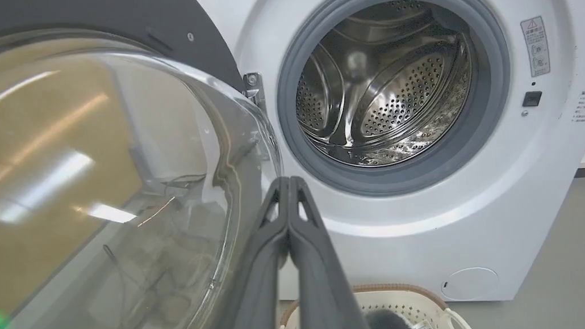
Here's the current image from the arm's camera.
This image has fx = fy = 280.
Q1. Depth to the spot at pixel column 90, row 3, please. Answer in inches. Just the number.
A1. 7.3

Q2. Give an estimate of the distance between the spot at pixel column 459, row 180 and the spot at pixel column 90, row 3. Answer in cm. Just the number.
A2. 53.1

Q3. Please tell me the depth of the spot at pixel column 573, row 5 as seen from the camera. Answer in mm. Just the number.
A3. 314

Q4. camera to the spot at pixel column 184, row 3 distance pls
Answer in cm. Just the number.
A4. 25.8

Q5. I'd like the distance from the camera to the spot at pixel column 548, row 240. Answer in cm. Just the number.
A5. 74.7

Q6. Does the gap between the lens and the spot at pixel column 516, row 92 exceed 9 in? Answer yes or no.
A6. Yes.

